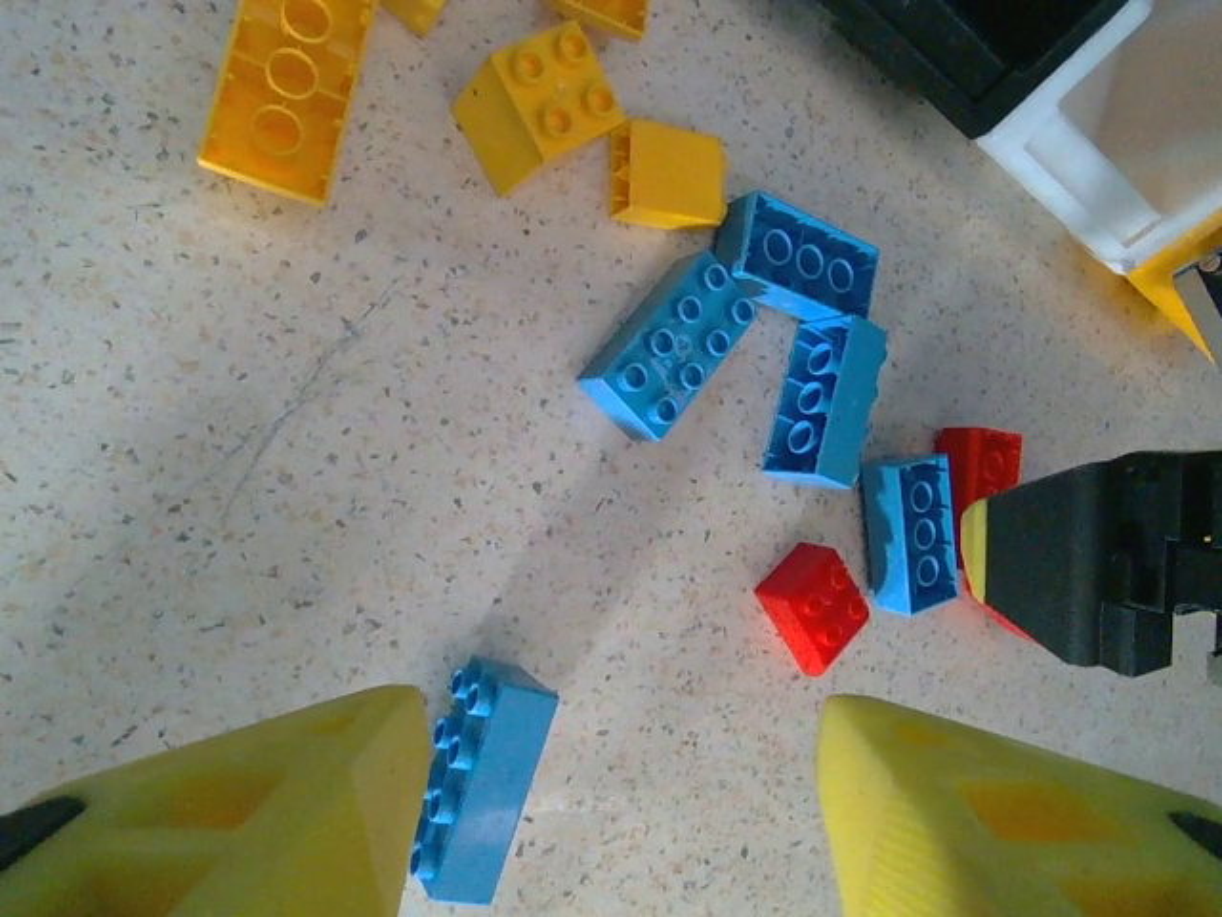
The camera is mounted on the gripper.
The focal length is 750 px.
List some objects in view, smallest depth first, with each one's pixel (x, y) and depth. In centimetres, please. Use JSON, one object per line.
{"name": "yellow toy brick", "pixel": [289, 79], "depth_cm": 19.5}
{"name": "yellow toy brick", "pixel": [545, 96], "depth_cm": 21.0}
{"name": "blue toy brick", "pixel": [489, 746], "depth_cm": 21.5}
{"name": "blue toy brick", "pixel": [663, 356], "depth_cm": 24.8}
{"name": "yellow toy brick", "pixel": [663, 176], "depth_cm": 25.5}
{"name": "blue toy brick", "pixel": [785, 258], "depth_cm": 27.2}
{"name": "red toy brick", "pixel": [812, 600], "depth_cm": 28.5}
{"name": "blue toy brick", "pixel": [829, 390], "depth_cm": 28.5}
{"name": "blue toy brick", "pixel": [909, 518], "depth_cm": 31.1}

